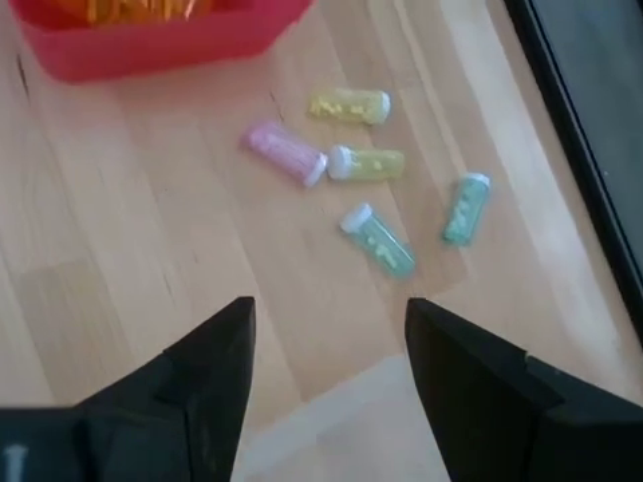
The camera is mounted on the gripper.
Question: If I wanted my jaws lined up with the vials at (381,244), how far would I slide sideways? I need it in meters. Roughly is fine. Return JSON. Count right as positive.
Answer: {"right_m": 0.06}

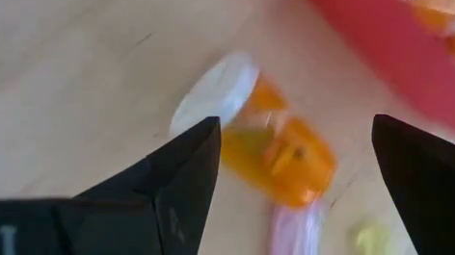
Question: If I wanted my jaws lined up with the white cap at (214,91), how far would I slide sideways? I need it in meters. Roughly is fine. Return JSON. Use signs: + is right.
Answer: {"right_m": -0.03}

